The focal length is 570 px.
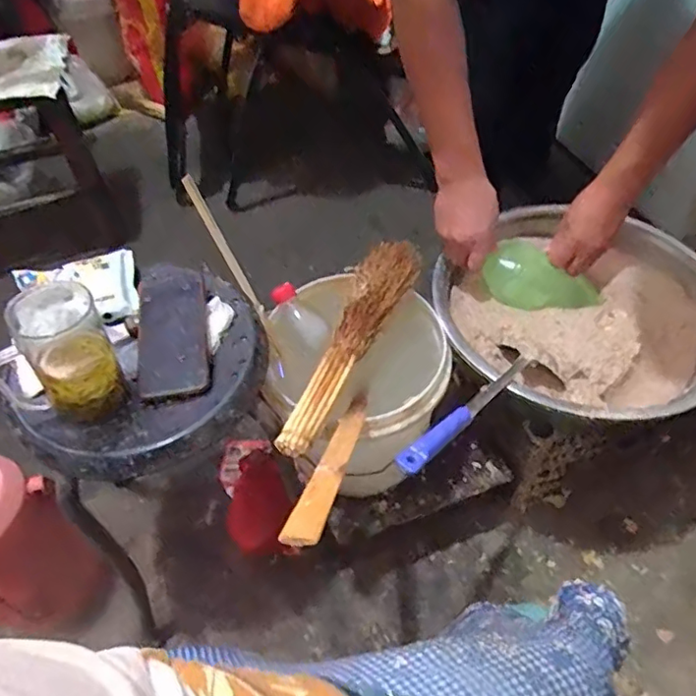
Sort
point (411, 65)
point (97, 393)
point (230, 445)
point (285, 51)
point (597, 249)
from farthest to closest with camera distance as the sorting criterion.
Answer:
point (285, 51) → point (230, 445) → point (597, 249) → point (411, 65) → point (97, 393)

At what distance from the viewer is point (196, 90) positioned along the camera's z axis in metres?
1.615

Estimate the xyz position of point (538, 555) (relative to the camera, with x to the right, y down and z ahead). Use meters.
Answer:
(0.319, 0.349, 0.956)

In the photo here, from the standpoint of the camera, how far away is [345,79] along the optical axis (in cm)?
166.0

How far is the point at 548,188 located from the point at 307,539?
4.035 feet

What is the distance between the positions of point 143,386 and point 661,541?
85.2 centimetres

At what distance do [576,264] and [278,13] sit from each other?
27.67 inches

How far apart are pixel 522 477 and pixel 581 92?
930 millimetres

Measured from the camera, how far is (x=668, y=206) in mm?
1290

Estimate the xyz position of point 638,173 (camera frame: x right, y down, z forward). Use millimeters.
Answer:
(376, -226, 737)

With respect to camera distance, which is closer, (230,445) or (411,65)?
(411,65)

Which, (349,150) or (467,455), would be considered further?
(349,150)

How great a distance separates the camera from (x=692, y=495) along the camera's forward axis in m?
0.992

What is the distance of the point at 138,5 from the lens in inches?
55.40

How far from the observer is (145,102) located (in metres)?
1.736

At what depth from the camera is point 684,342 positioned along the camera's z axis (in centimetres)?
83.3

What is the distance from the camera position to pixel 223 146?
1.586 meters

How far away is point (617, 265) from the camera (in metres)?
0.909

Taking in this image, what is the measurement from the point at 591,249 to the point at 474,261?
169 mm

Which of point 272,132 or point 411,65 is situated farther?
point 272,132

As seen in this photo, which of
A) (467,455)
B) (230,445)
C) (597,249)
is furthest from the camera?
(230,445)

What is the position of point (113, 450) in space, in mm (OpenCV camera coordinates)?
(-236, 103, 573)

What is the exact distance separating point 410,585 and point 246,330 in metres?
0.548
